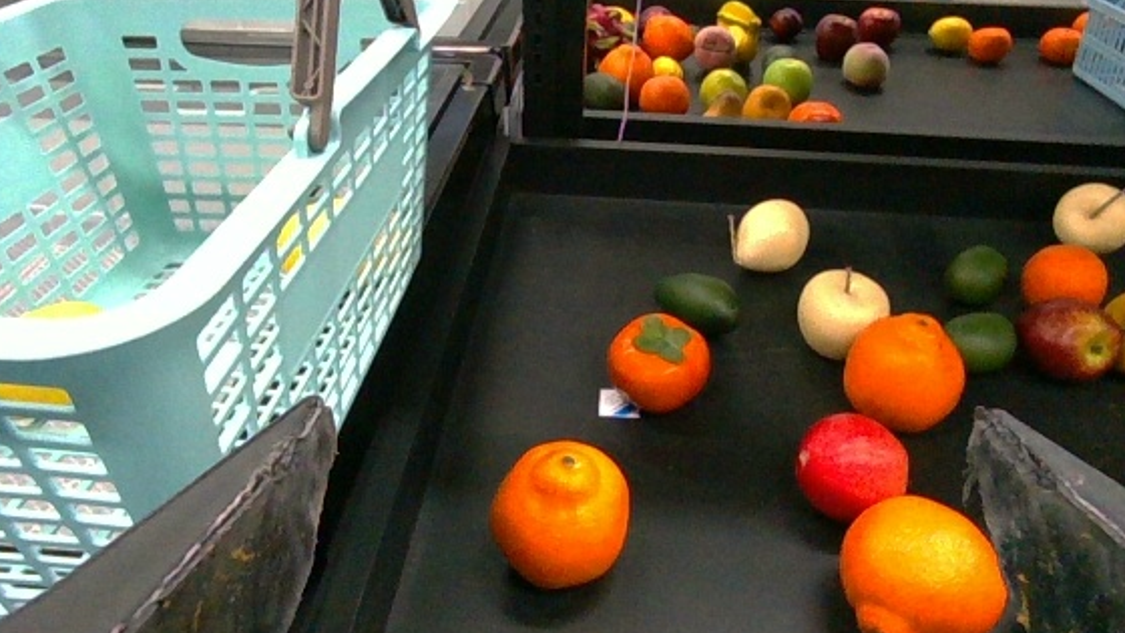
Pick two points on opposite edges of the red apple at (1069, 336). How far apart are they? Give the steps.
Actual size ~ 7.6 cm
Edge pixels: (1069, 298), (1069, 380)
Apparent size = 380 - 298 = 82 px
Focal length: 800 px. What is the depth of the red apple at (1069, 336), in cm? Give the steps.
Distance from the camera = focal length * actual size / apparent size = 800 * 7.6 / 82 = 74.1 cm
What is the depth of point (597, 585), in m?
0.54
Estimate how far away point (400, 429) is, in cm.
58.1
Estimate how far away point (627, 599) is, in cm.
53.3
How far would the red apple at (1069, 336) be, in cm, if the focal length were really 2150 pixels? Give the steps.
Distance from the camera = focal length * actual size / apparent size = 2150 * 7.6 / 82 = 199.3 cm
